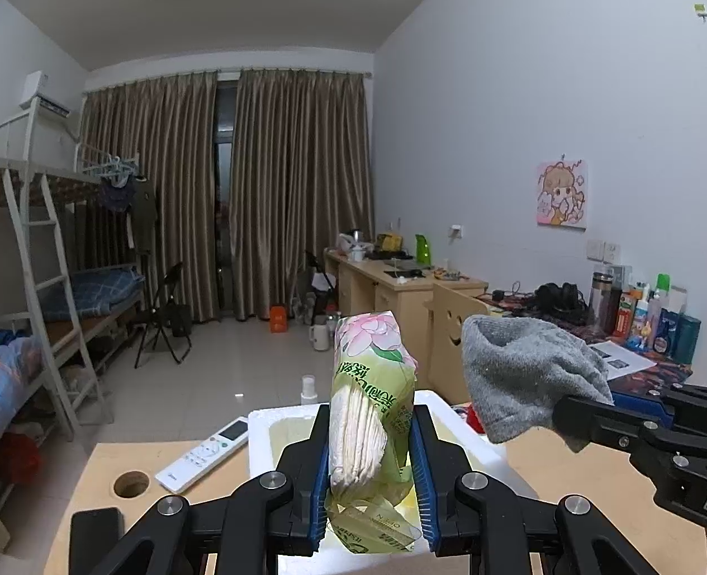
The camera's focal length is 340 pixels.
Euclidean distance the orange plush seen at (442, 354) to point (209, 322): Not visible.
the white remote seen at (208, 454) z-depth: 39.6 cm.
